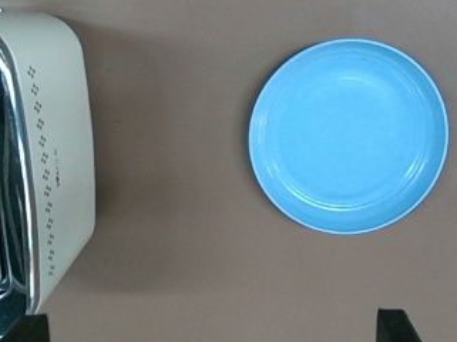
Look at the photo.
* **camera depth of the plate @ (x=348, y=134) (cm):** 56.2
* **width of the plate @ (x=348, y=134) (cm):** 19.7
